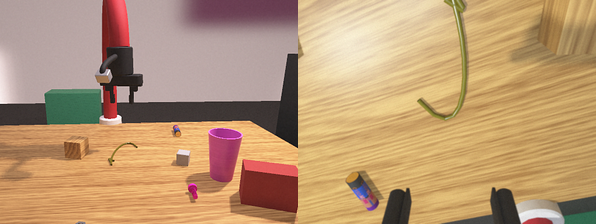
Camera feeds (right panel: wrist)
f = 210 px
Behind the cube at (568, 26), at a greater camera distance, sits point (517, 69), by 6.9 cm.
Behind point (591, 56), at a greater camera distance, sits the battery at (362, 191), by 10.1 cm.
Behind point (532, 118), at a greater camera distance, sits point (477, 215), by 11.4 cm.
